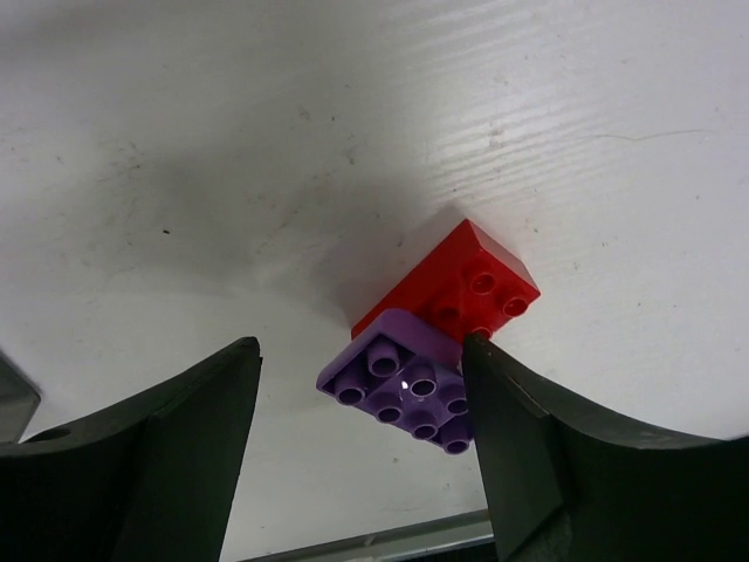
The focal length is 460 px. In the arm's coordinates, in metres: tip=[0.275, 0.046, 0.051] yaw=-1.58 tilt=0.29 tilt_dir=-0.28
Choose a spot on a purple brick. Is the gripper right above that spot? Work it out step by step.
Purple brick: pixel (404, 381)
Where the gripper would land: (360, 344)
Offset right in the image ≈ 0.013 m
Offset up in the image ≈ -0.009 m
Image right, in the arm's axes = (cos(yaw), sin(yaw)) = (cos(-1.58), sin(-1.58)) = (-0.009, -1.000)
Image up, in the arm's axes = (-sin(yaw), cos(yaw)) = (1.000, -0.009)
Move = offset right × image right + offset up × image up = 0.013 × (-0.009, -1.000) + (-0.009) × (1.000, -0.009) = (-0.009, -0.013) m
Target = tip + move = (0.275, 0.046) + (-0.009, -0.013) = (0.266, 0.033) m
Distance to move = √((-0.009)² + (-0.013)²) = 0.016 m
Lined up (within 0.02 m)? 0.016 < 0.02, so yes
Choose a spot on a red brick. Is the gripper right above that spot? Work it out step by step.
Red brick: pixel (462, 287)
Where the gripper would land: (360, 344)
Offset right in the image ≈ 0.034 m
Offset up in the image ≈ 0.016 m
Image right, in the arm's axes = (cos(yaw), sin(yaw)) = (cos(-1.58), sin(-1.58)) = (-0.009, -1.000)
Image up, in the arm's axes = (-sin(yaw), cos(yaw)) = (1.000, -0.009)
Move = offset right × image right + offset up × image up = 0.034 × (-0.009, -1.000) + 0.016 × (1.000, -0.009) = (0.016, -0.034) m
Target = tip + move = (0.275, 0.046) + (0.016, -0.034) = (0.291, 0.012) m
Distance to move = √(0.016² + (-0.034)²) = 0.038 m
Lined up (within 0.02 m)? 0.038 ≥ 0.02, so no
